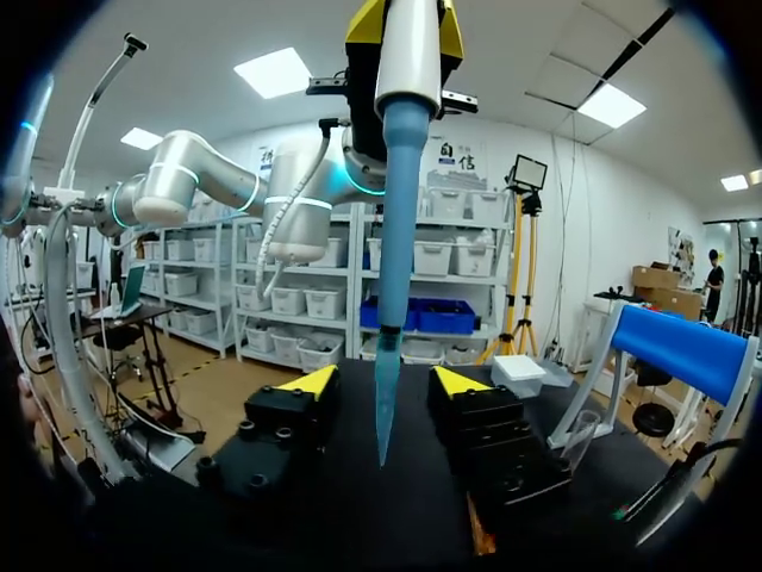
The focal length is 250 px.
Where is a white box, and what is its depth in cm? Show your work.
Position in the image: (326, 303)
Endpoints: (325, 287), (325, 318)
Apparent span = 318 - 287 = 31 px
Actual span ~ 25.3 cm
Depth = focal length * actual span / apparent span = 250 * 25.3 / 31 = 204.0 cm
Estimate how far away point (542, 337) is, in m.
2.24
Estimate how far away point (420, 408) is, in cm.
48.6
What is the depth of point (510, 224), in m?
1.69
